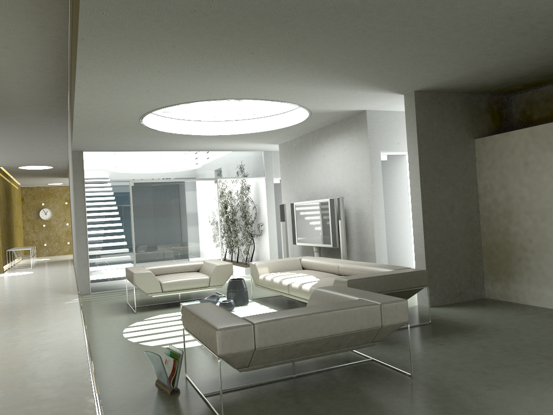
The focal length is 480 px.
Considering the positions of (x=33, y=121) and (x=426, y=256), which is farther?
(x=33, y=121)

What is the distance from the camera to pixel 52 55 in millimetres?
5653

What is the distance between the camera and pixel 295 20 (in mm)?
3591

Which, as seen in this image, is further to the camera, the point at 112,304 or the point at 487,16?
the point at 112,304

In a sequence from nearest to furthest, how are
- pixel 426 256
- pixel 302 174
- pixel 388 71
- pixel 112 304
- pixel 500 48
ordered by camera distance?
1. pixel 500 48
2. pixel 388 71
3. pixel 426 256
4. pixel 112 304
5. pixel 302 174

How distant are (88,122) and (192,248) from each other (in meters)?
3.87

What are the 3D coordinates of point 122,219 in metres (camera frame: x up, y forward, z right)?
(-0.24, 9.33, -3.00)

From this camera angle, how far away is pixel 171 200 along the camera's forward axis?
969 cm

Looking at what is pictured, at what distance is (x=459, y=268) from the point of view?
243 inches

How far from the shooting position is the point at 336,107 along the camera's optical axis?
21.9 feet

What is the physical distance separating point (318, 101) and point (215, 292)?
3845mm

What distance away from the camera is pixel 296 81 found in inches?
206

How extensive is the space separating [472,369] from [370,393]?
35.5 inches

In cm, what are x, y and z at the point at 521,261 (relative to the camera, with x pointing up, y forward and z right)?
(-65, 578, 296)

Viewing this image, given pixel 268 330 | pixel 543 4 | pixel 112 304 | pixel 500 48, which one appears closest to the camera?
pixel 268 330

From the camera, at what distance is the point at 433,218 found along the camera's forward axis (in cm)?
603

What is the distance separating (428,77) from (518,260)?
248 centimetres

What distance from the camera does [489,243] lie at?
245 inches

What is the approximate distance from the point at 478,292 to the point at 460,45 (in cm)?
336

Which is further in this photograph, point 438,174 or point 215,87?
point 438,174

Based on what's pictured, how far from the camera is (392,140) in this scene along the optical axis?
7.10 metres

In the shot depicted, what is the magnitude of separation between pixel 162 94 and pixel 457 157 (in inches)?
149

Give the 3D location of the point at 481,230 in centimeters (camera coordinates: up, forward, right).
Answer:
(-30, 631, 271)
